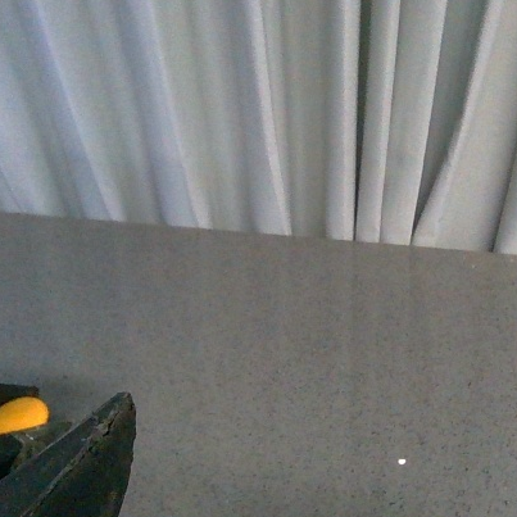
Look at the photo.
(1) Is the yellow button inside 7.4 inches of the manipulator's finger tips?
Solution: no
